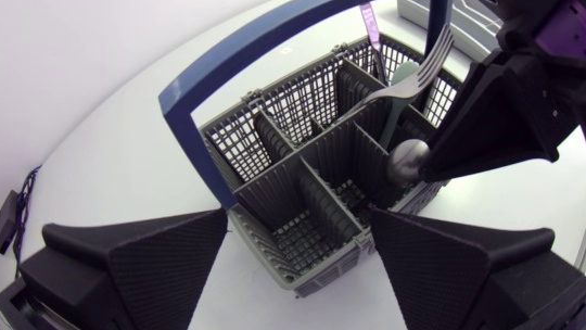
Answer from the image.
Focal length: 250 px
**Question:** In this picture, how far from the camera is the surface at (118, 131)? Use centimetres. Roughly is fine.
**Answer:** 41 centimetres

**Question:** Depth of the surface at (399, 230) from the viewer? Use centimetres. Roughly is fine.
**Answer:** 8 centimetres

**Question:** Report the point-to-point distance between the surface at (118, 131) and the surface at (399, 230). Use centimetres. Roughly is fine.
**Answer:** 52 centimetres

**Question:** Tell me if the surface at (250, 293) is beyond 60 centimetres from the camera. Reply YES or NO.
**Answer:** NO

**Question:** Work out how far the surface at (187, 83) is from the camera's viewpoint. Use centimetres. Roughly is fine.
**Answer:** 9 centimetres

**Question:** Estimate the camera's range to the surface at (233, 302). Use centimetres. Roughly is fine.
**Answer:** 23 centimetres

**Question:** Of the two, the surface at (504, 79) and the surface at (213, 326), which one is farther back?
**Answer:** the surface at (213, 326)

